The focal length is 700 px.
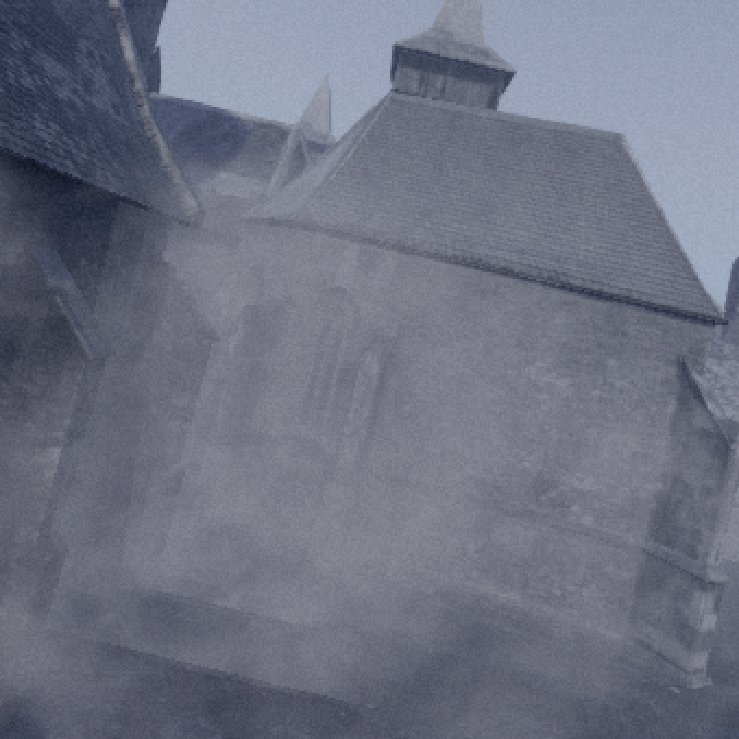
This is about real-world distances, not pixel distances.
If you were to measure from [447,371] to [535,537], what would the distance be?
13.3ft

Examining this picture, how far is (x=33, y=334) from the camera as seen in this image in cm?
883

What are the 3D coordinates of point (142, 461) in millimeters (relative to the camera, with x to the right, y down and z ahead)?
(-4287, 1626, 13897)

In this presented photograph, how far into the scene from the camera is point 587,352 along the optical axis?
15831 millimetres

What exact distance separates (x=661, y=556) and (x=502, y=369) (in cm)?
504

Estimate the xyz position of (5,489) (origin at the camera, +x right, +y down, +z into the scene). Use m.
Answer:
(-4.43, 1.38, 9.03)

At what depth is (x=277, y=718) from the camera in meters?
11.3

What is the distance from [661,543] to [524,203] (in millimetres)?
8322

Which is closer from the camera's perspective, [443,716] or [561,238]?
[443,716]

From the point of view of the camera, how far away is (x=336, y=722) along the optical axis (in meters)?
11.6

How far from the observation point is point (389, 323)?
1641cm

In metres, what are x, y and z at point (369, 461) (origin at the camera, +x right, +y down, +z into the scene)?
(0.04, 2.02, 17.01)

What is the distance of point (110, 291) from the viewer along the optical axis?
458 inches

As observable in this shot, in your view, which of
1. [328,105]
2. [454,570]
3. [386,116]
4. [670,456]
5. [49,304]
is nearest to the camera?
[49,304]

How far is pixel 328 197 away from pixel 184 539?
8.74m

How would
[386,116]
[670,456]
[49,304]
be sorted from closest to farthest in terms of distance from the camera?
[49,304]
[670,456]
[386,116]

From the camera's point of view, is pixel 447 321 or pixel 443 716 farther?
pixel 447 321

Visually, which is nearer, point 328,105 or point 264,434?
point 264,434

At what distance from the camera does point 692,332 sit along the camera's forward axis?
15.3 metres

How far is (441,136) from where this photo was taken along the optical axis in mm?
18487

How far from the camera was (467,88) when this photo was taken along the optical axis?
23.7 metres

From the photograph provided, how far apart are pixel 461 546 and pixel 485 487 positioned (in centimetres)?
139

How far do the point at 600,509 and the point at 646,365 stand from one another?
131 inches
